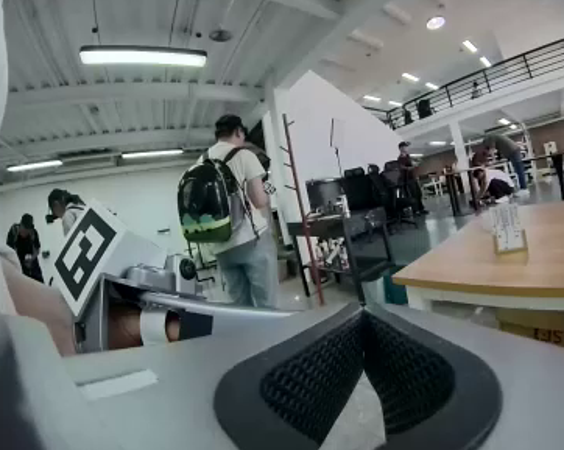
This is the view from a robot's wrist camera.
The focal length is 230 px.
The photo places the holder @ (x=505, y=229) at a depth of forty-nine centimetres.
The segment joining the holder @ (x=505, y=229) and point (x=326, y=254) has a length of one hundred ninety-eight centimetres.
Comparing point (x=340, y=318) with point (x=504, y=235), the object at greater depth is point (x=504, y=235).
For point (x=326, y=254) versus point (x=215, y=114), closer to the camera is point (x=326, y=254).
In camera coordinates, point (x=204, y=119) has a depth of four hundred fourteen centimetres.
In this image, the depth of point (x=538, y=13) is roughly one hundred sixty-eight centimetres.
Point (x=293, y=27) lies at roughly one hundred ninety-nine centimetres from the camera.
